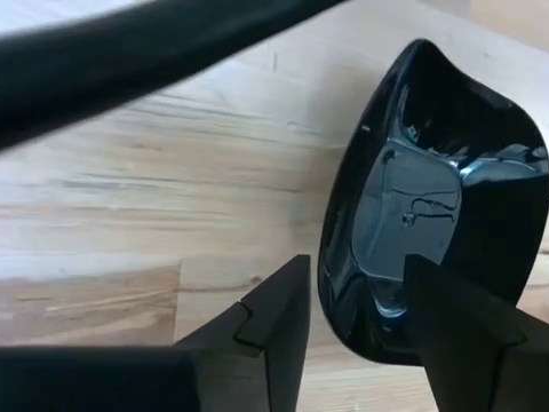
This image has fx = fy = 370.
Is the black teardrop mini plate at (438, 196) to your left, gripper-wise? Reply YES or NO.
NO
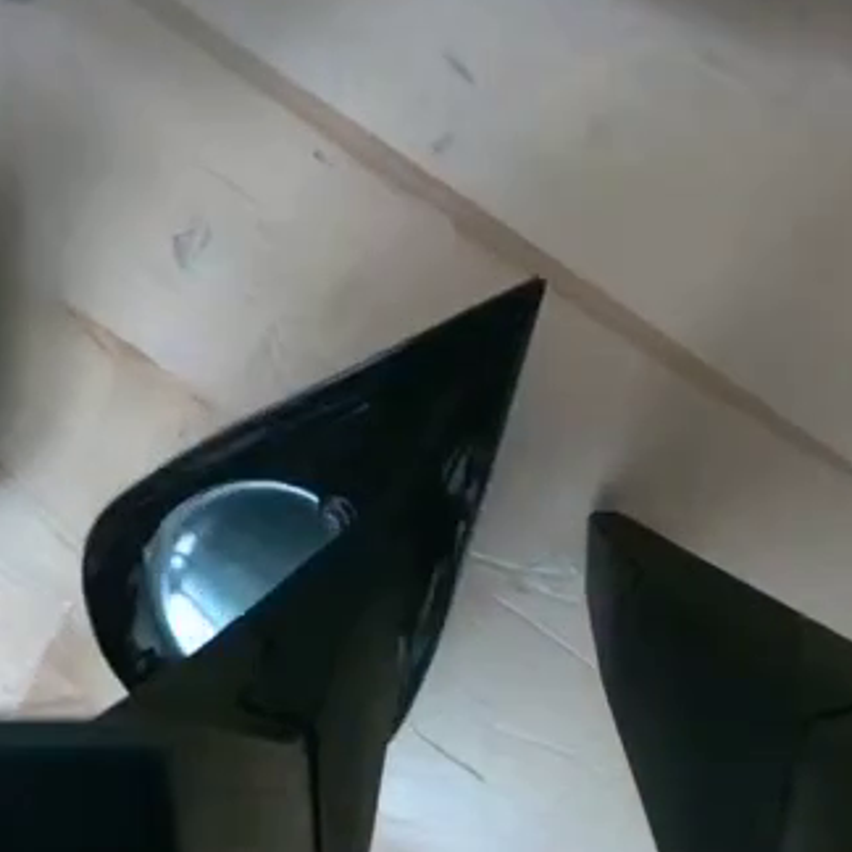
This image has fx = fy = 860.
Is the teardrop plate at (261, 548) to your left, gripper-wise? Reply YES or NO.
YES
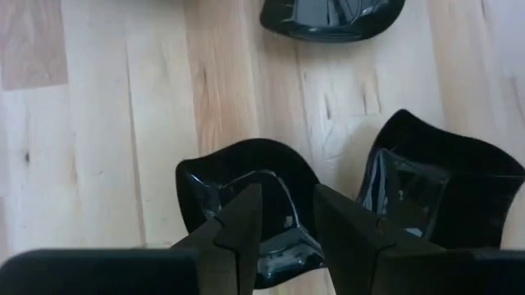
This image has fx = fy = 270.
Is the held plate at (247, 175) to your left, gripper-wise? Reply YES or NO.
YES
